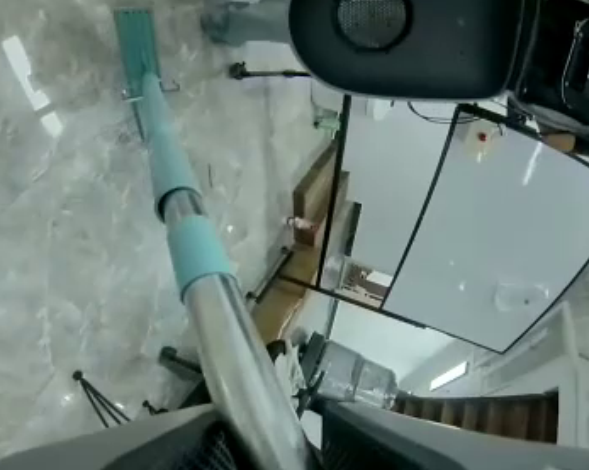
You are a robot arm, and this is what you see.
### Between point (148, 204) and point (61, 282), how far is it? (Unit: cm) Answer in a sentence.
A straight line from point (61, 282) to point (148, 204) would be 35 cm long.

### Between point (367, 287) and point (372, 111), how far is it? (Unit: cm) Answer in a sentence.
A straight line from point (372, 111) to point (367, 287) would be 304 cm long.

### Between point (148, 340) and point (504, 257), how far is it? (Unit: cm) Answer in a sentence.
A straight line from point (504, 257) to point (148, 340) would be 168 cm long.

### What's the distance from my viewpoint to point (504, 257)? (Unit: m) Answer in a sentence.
In camera coordinates, point (504, 257) has a depth of 1.10 m.

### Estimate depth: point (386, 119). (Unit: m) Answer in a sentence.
The distance between the lens and point (386, 119) is 2.30 m.

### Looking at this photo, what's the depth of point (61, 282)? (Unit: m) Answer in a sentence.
From where the picture was taken, point (61, 282) is about 0.51 m away.

